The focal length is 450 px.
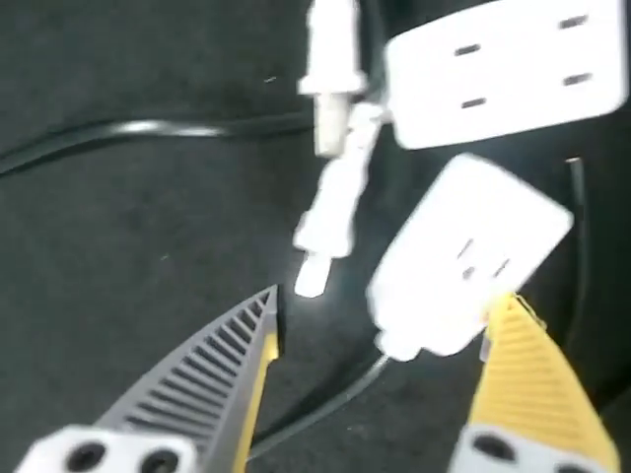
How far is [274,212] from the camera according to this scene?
0.132 m

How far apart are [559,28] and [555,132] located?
0.103 feet

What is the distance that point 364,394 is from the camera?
0.465 feet

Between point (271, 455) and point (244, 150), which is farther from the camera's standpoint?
point (271, 455)

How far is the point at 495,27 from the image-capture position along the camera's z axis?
0.096 metres

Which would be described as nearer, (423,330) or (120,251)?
(423,330)

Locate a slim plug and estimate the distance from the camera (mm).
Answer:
(330,213), 110 mm

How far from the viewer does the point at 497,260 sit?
0.107 metres

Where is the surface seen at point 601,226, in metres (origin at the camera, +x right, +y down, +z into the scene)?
(0.079, -0.001, 0.120)

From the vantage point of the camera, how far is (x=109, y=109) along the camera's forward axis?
0.132 meters

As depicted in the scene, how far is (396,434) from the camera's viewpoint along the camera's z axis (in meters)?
0.144

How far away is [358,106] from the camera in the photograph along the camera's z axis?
4.18 inches

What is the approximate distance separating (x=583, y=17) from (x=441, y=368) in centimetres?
9.7

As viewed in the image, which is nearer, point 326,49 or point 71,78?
point 326,49

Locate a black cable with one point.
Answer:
(148, 134)

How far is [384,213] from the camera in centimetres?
12.7

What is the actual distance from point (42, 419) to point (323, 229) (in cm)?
13.3

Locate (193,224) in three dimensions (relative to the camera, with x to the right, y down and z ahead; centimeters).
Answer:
(-3.4, -0.2, 13.7)

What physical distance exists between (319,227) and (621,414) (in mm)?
108
